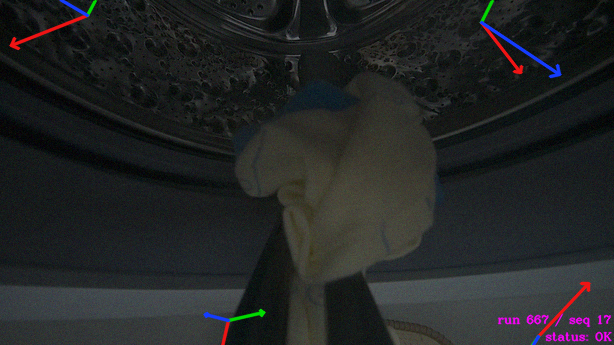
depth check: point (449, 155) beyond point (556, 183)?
Yes
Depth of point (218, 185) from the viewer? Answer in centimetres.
~15.7 cm
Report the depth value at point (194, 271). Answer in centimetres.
~13.4 cm
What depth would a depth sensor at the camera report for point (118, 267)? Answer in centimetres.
~10.9 cm
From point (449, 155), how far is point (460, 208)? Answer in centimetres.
~3.4 cm
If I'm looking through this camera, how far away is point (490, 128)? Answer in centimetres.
~13.7 cm
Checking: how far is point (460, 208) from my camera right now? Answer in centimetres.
~13.9 cm
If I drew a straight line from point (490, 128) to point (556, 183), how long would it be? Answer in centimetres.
~4.4 cm
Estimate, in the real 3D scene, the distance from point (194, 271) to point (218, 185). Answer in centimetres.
~5.4 cm
